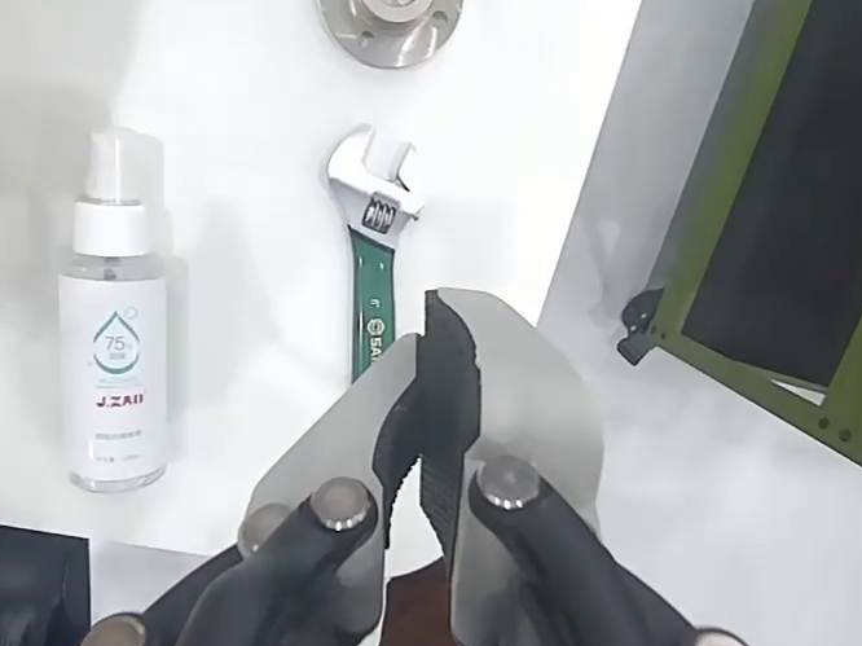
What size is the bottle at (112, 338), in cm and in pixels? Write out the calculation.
Physical size ~ 14.3 cm
Opposite edges: (108, 131), (116, 491)
Size in the image = sqrt((116 - 108)**2 + (491 - 131)**2) = 360 px
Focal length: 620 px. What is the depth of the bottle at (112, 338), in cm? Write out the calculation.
Distance = focal length * physical size / size in the image = 620 * 14.3 / 360 = 24.6 cm
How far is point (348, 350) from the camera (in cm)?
28.5
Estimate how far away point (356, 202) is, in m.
0.26
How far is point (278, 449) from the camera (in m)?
0.29
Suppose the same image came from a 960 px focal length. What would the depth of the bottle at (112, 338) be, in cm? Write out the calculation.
Distance = focal length * physical size / size in the image = 960 * 14.3 / 360 = 38.1 cm
